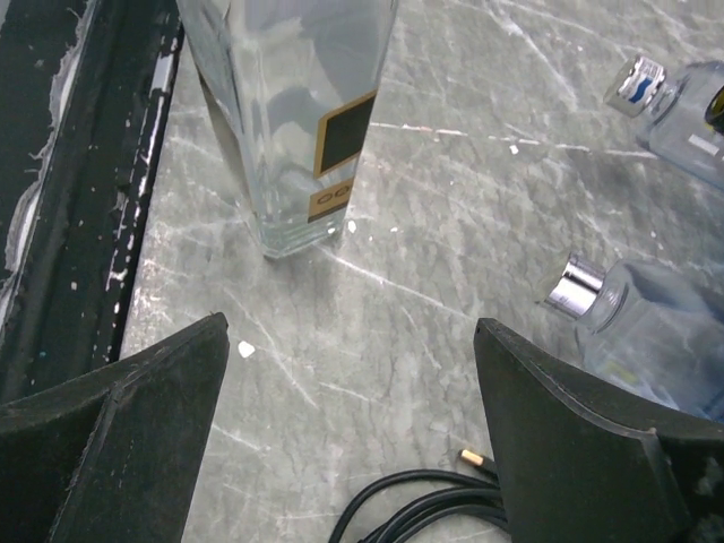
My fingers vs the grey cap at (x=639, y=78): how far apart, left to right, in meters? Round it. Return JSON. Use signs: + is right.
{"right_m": 0.17}
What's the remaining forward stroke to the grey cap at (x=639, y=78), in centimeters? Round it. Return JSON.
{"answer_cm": 20}
